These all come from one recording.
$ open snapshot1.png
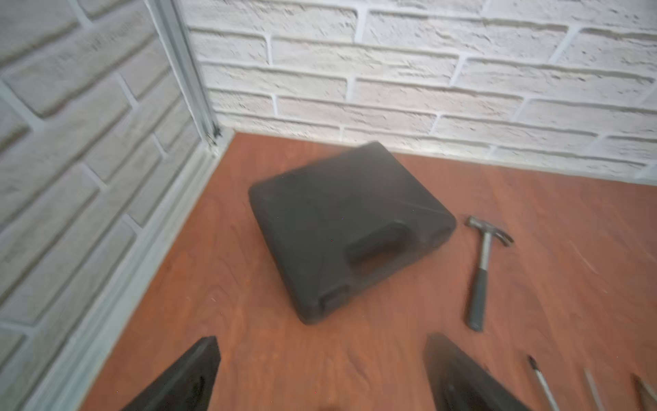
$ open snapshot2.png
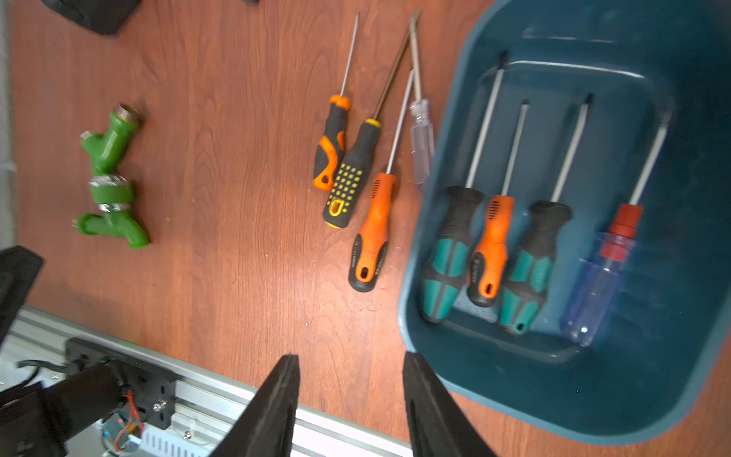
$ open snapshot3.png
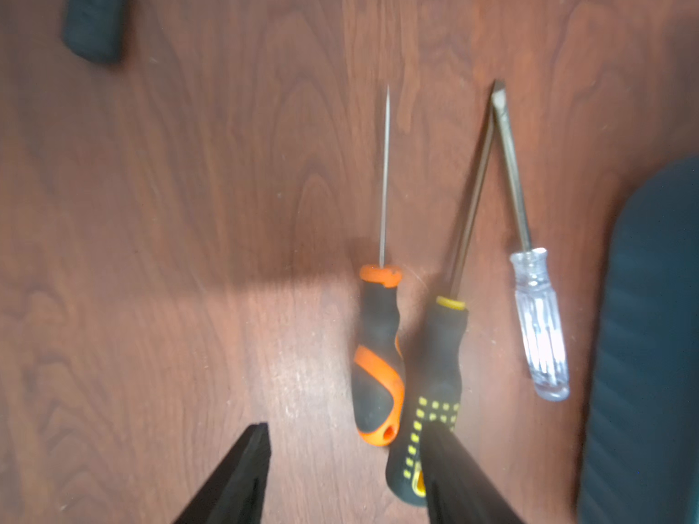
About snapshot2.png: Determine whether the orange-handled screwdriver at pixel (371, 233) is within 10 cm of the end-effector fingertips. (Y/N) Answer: N
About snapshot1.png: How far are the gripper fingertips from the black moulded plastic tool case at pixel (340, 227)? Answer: 19.5 cm in a straight line.
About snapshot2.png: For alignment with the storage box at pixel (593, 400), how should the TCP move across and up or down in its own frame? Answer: 15.8 cm right and 8.6 cm down, then it's aligned.
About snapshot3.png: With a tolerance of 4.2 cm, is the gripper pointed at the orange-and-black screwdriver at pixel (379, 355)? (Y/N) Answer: Y
